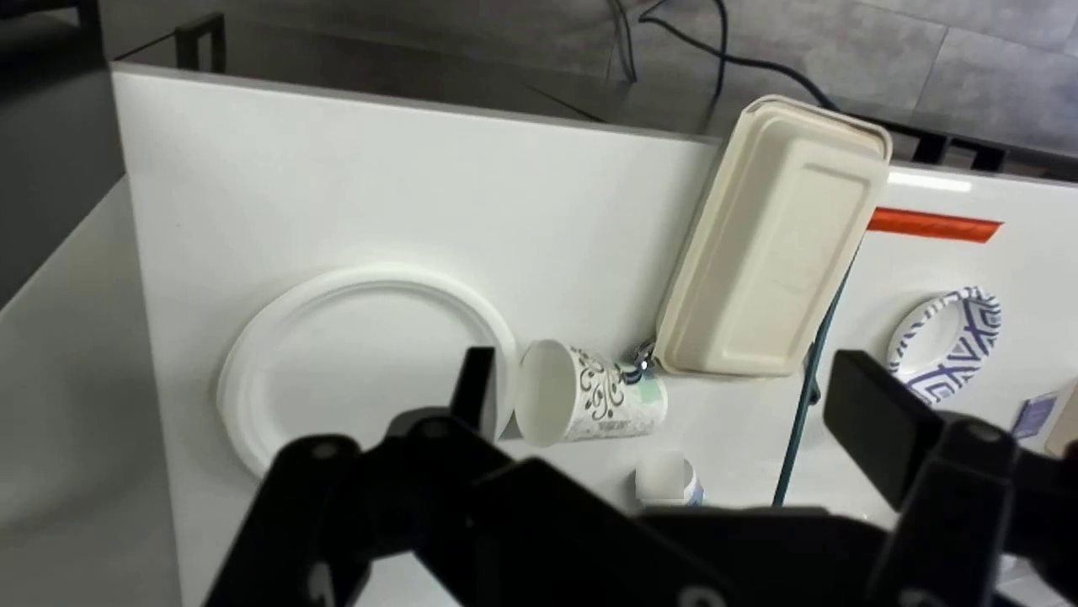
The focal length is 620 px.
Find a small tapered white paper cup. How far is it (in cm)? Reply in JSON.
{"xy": [595, 395], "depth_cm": 48.2}
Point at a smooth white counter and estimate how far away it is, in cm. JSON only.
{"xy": [354, 198], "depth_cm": 42.2}
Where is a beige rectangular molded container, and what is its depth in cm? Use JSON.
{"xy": [775, 244], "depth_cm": 47.2}
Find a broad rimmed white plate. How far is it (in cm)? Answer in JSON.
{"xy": [346, 354], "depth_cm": 47.2}
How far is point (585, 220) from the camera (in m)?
0.49
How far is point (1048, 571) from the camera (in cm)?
11.4
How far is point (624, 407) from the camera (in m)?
0.50
